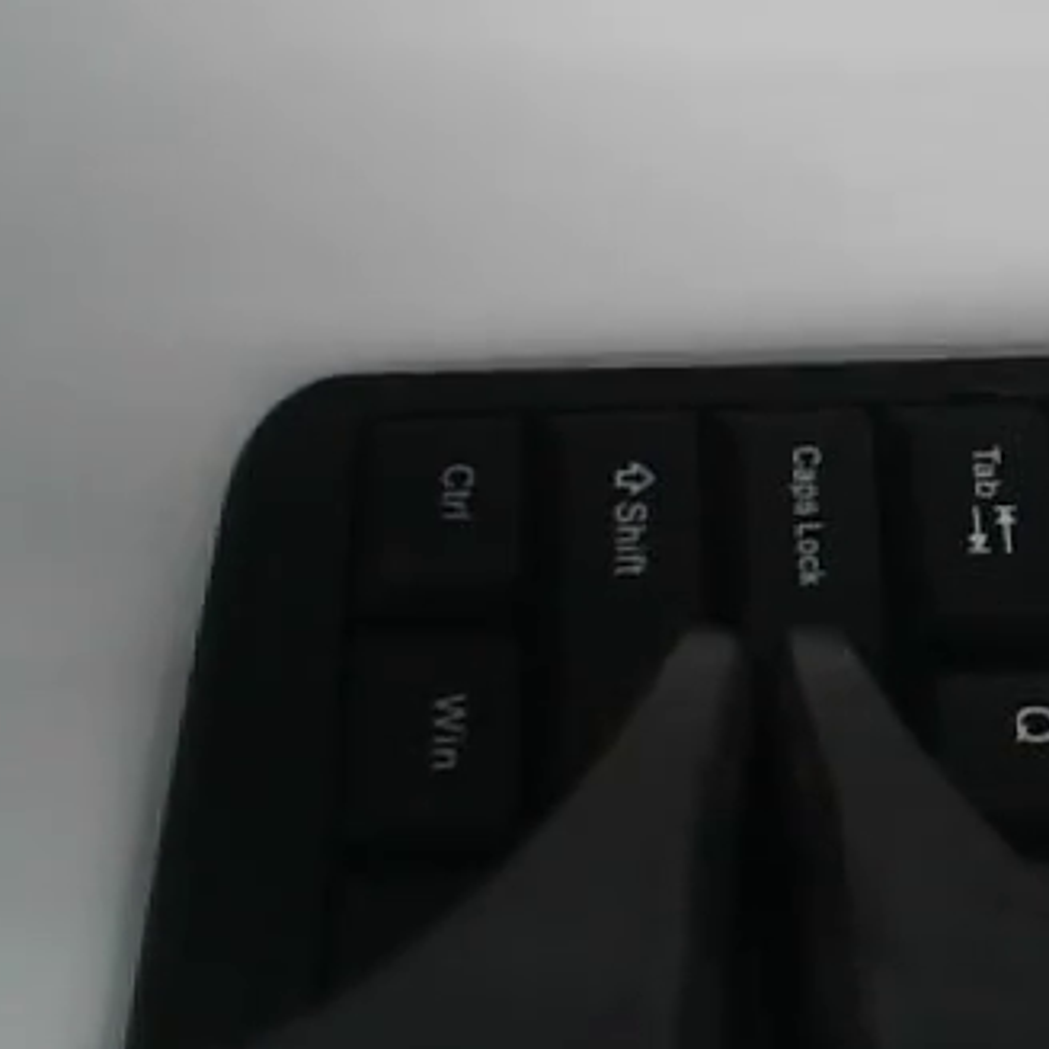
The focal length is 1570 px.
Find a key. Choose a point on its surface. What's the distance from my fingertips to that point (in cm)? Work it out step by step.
Where the fingertips would meet: pixel (760, 827), depth ~ 12.0 cm
Key: pixel (439, 484), depth ~ 16.8 cm
Forward = object depth - fingertip depth = 16.8 - 12.0 = 4.8 cm
Right of the fingertips ~ -3.4 cm
Down from the fingertips ~ -2.3 cm
Distance = sqrt(forward**2 + right**2 + down**2) = sqrt(4.8**2 + (-3.4)**2 + (-2.3)**2) = 6.3 cm
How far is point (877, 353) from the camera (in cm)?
19.7
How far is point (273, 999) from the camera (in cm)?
15.1
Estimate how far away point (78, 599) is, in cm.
18.0
